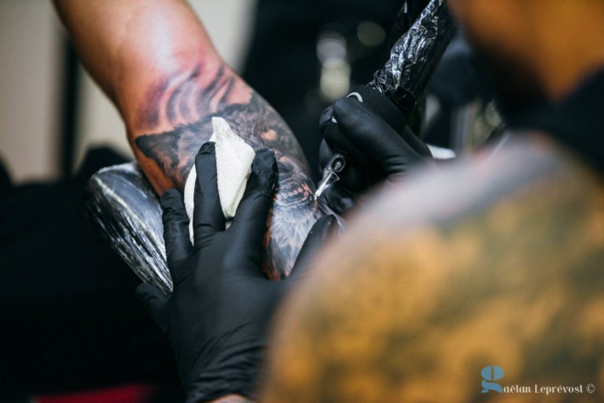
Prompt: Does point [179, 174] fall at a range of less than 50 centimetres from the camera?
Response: no

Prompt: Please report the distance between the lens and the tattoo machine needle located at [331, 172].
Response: about 82.4 centimetres

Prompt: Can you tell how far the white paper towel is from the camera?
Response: about 77.4 centimetres

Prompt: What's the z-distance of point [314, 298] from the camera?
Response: about 60.0 centimetres

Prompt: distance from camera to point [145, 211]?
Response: about 84.7 centimetres

